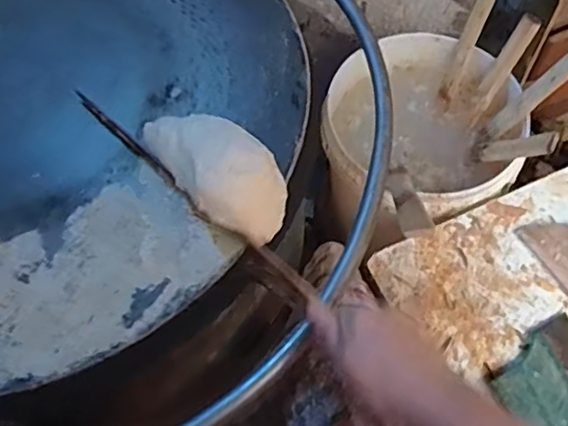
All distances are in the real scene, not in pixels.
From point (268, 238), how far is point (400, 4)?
65.8 cm

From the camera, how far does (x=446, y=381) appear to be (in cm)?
40.2

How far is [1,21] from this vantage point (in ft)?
2.35

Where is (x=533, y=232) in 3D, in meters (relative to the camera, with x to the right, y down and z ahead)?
(0.311, 0.023, 0.745)

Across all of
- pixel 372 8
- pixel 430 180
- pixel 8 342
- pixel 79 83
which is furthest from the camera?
pixel 372 8

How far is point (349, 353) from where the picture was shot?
0.45m

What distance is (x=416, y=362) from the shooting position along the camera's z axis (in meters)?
0.42

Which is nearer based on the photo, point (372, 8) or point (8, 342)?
point (8, 342)

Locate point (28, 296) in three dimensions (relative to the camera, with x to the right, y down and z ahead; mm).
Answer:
(-232, 75, 542)

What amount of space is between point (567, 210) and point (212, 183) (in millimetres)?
480

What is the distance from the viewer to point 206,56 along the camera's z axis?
0.66 meters

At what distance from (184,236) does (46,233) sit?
5.31 inches

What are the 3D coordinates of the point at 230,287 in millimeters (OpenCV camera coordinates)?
(-50, 67, 548)

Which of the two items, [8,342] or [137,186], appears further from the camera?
[137,186]

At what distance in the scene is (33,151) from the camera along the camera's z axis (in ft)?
2.00

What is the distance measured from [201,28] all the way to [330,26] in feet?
1.62

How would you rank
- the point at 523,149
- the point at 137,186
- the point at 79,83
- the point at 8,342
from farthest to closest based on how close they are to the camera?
the point at 523,149 > the point at 79,83 > the point at 137,186 > the point at 8,342

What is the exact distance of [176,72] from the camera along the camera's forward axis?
648 millimetres

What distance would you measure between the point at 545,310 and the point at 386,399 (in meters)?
0.37

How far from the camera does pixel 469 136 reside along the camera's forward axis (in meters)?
0.88

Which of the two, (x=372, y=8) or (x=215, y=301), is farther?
(x=372, y=8)

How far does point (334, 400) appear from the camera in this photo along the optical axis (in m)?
0.59

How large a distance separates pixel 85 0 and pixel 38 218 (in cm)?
30.9
